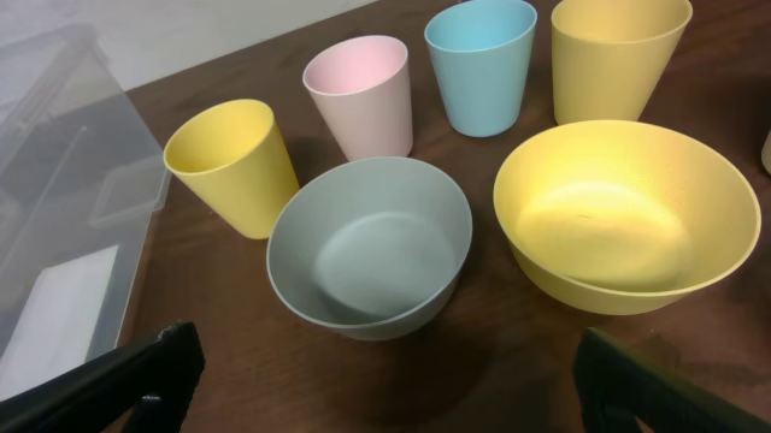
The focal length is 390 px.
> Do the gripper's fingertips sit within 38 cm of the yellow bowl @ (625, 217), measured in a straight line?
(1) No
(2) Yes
2
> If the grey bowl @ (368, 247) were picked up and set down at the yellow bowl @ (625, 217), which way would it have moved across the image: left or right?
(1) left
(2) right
2
